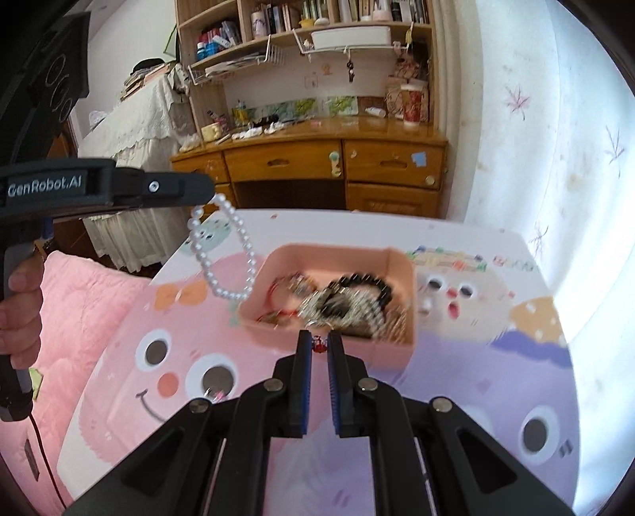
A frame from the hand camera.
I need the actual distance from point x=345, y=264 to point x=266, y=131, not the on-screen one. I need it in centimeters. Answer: 78.7 cm.
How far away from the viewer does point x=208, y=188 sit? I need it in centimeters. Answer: 12.4 cm.
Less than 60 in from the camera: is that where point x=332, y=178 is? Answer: Yes.
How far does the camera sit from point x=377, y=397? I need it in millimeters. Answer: 69 mm.
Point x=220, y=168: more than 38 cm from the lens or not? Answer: Yes.
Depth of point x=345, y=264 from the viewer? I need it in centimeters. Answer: 31.2 cm.
